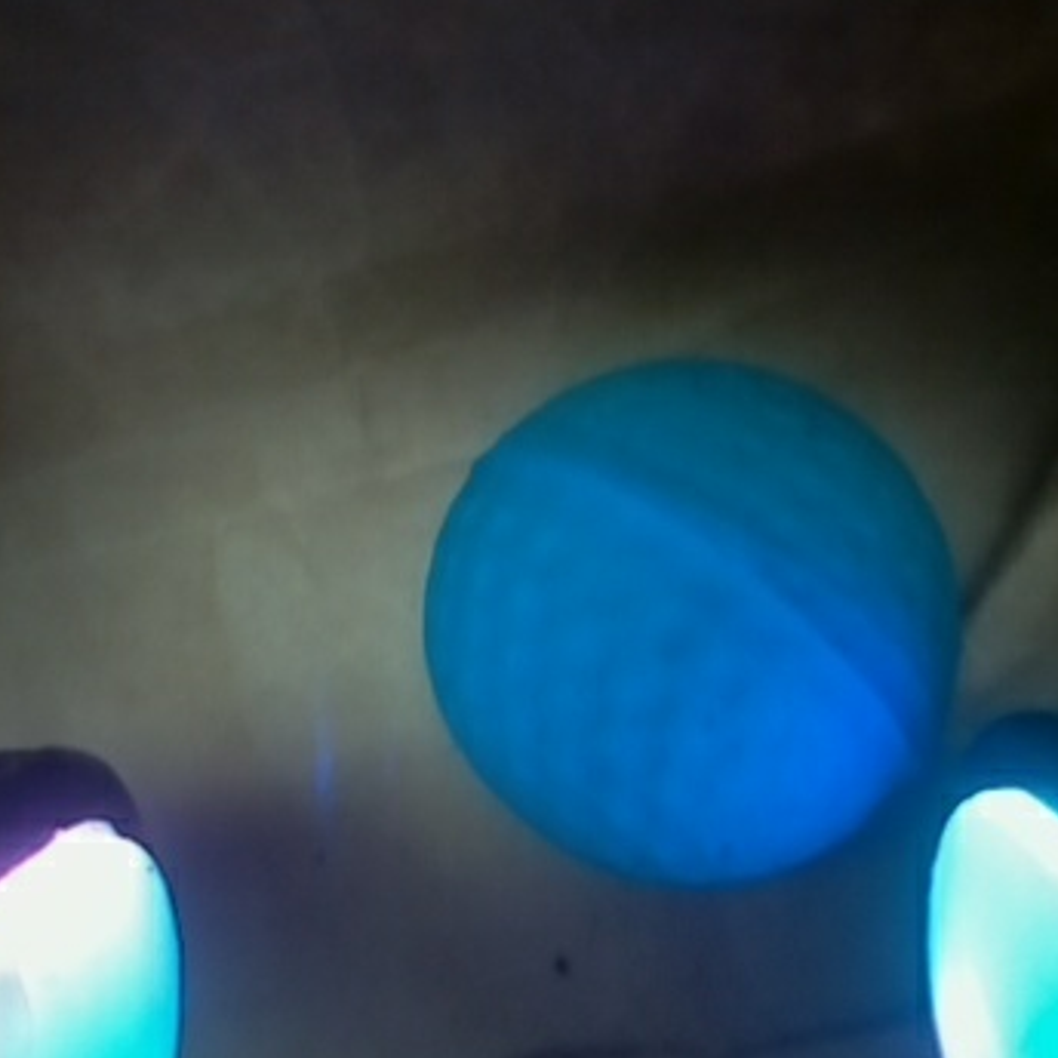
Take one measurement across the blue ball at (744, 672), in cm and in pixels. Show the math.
Physical span ~ 3.6 cm
Edges: (506, 434), (878, 806)
Span in the image = sqrt((878 - 506)**2 + (806 - 434)**2) = 526 px
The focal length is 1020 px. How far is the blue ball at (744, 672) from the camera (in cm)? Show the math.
Depth = focal length * physical span / span in the image = 1020 * 3.6 / 526 = 7.0 cm
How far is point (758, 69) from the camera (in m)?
0.088
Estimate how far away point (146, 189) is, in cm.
8.9
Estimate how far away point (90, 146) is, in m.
0.084
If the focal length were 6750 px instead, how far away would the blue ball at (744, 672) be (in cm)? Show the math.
Depth = focal length * physical span / span in the image = 6750 * 3.6 / 526 = 46.2 cm
